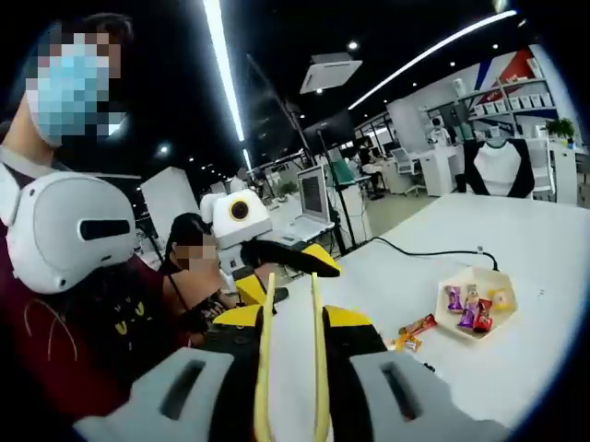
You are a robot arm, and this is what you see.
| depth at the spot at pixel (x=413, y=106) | 4.1m |
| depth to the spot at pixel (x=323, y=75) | 2.4m |
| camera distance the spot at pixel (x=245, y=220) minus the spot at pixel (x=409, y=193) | -3.3m |
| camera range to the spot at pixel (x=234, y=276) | 0.2m |
